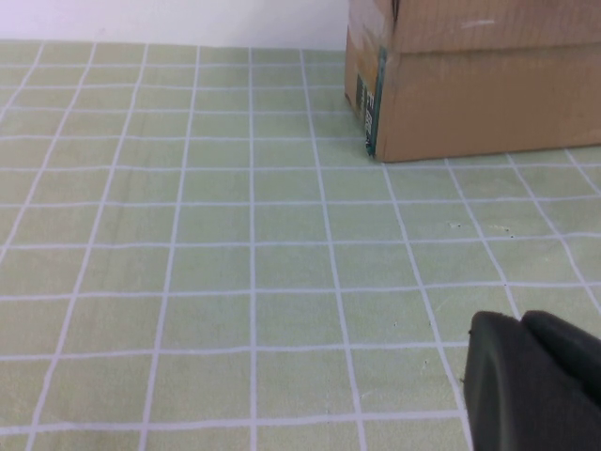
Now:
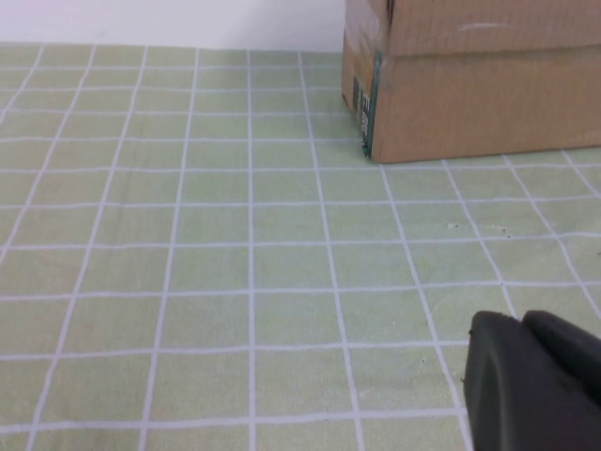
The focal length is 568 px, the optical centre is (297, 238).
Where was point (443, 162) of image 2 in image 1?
[446, 161]
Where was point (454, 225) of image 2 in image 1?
[457, 225]
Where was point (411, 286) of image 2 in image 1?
[414, 286]
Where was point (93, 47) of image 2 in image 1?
[93, 44]
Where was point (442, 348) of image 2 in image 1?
[445, 349]
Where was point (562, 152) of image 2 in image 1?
[566, 151]
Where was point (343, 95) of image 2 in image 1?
[346, 93]
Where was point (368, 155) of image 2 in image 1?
[372, 154]
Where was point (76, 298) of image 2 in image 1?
[76, 298]
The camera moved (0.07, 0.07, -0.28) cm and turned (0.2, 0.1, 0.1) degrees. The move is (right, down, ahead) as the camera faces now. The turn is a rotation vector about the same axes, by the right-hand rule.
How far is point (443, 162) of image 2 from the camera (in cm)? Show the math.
Match in image 1: (446, 161)
Lens distortion: small
Corrected for the turn = (446, 161) rotated by (-0.2, -0.1, -0.1) degrees = (445, 163)
Shift in x = 445 − 443 = 2 px, too small to triangulate
Estimated depth ≈ 42.7 cm
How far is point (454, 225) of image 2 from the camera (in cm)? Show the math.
Match in image 1: (457, 225)
Lens distortion: small
Corrected for the turn = (457, 225) rotated by (-0.2, -0.1, -0.1) degrees = (456, 227)
Shift in x = 456 − 454 = 2 px, too small to triangulate
Estimated depth ≈ 37.4 cm
